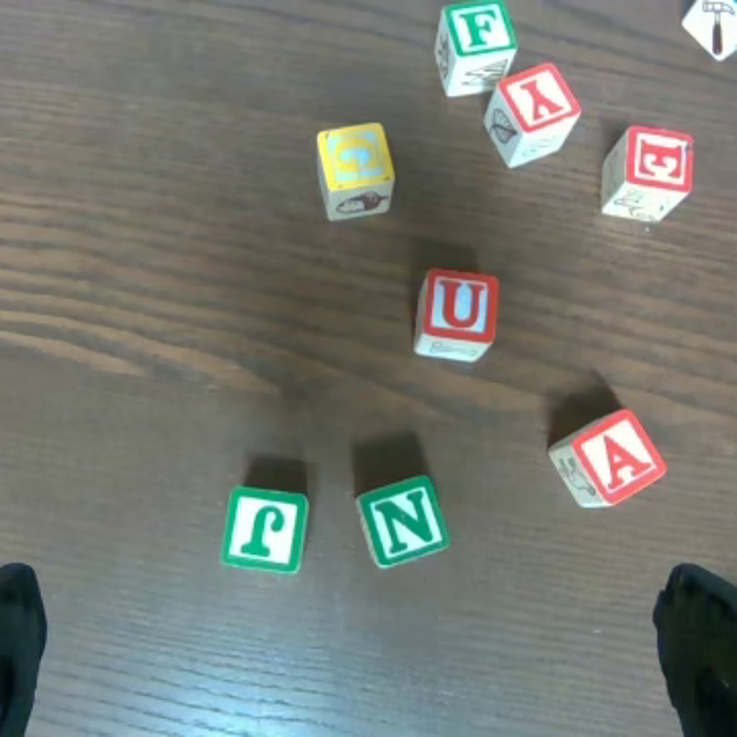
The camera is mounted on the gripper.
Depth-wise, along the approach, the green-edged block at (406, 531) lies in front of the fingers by 0.132 m.
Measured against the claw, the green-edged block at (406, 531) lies right.
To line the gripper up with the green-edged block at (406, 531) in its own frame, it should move 0.024 m right and 0.096 m down.
